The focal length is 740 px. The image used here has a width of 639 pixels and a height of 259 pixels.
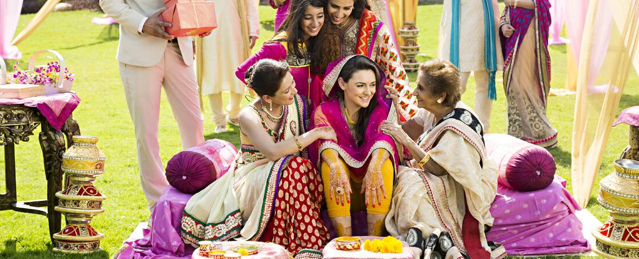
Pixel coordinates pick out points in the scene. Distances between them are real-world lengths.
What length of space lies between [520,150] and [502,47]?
8.73 ft

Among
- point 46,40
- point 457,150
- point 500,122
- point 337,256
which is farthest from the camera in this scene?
point 46,40

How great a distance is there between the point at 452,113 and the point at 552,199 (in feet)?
2.75

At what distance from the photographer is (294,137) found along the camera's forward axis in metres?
4.32

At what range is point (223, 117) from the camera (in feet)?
25.9

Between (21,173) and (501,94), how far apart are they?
6.06 meters

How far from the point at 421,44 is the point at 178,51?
9250 millimetres

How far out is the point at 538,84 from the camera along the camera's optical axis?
6713 millimetres

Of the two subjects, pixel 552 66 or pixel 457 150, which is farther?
pixel 552 66

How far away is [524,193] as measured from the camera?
4455 millimetres

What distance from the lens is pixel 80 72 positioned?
461 inches

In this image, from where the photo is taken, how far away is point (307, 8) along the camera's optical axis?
444 cm

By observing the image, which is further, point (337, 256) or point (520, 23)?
point (520, 23)

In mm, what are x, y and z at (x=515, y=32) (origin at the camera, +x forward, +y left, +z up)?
(6617, -1769, 874)

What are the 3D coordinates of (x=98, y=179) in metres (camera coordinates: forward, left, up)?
(6.23, 1.86, -0.42)

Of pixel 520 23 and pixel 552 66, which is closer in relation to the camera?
pixel 520 23

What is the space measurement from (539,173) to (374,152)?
1.05 meters

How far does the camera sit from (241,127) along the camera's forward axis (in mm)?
4297

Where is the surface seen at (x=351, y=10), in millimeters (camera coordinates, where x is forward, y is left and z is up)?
(4610, -199, 744)

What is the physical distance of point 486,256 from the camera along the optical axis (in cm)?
406

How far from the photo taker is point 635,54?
16.3 ft

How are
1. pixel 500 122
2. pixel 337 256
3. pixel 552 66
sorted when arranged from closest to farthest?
1. pixel 337 256
2. pixel 500 122
3. pixel 552 66

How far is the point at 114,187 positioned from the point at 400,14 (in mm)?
5623
